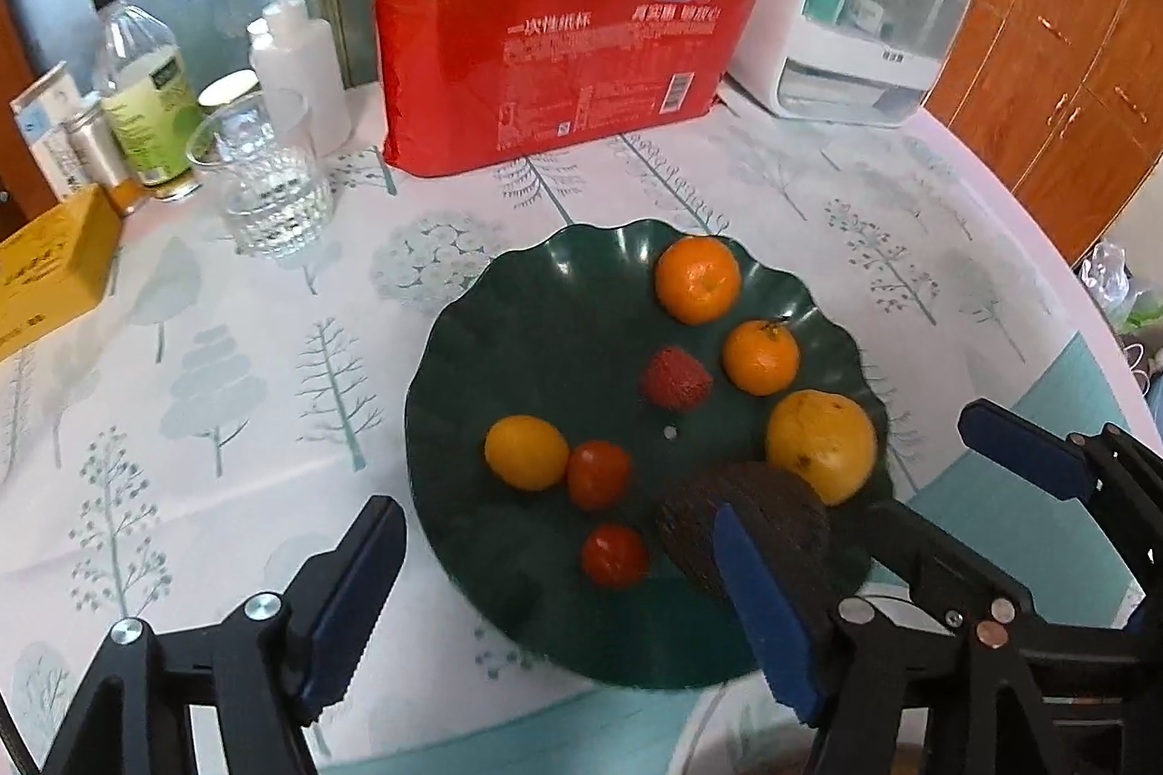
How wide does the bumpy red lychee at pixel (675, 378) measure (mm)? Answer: 31 mm
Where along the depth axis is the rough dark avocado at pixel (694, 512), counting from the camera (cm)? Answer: 18.4 cm
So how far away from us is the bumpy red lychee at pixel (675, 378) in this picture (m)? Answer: 0.228 m
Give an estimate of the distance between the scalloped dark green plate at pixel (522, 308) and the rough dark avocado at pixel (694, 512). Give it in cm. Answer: 13.7 cm
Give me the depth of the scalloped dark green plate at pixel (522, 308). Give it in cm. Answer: 26.6 cm
